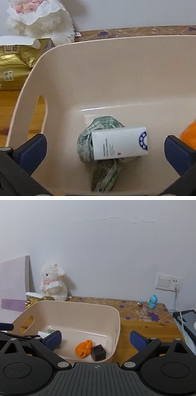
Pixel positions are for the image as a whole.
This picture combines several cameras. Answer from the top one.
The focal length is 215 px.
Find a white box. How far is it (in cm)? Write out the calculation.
Pixel: (119, 143)
Opposite edges: (92, 145), (147, 140)
Size in pixels = √((147 − 92)² + (145 − 140)²) = 55 px
Real size ≈ 5.7 cm
Distance = focal length × real size ÷ size in pixels = 215 × 5.7 ÷ 55 = 22.3 cm
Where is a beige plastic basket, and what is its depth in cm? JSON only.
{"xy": [163, 60], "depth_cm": 28.7}
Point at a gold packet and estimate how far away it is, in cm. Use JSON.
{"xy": [8, 65], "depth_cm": 36.8}
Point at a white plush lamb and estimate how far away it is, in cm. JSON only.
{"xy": [36, 5], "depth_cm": 39.6}
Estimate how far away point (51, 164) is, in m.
0.238
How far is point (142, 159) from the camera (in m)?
0.260
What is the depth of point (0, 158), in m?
0.083
